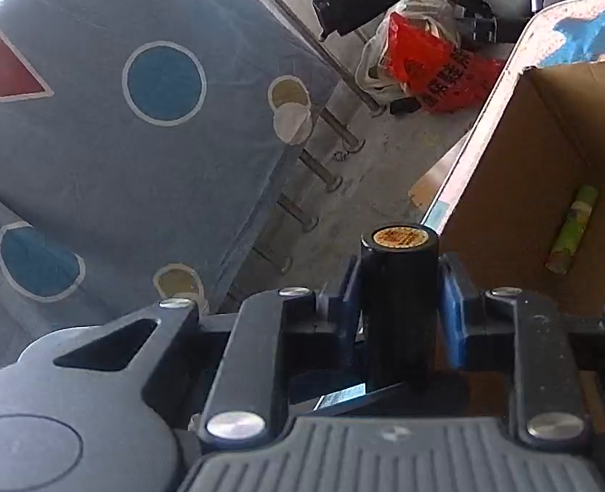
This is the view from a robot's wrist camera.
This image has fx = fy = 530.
camera range to point column 122, row 157 (m) = 1.29
3D distance between point column 581, row 41 and point column 51, row 50 (m) = 1.17
point column 227, row 20 depth estimate (m) = 1.39
point-to-point distance point column 309, row 129–point column 281, row 18 (m) = 0.34
point column 51, row 50 camera distance (m) = 1.16
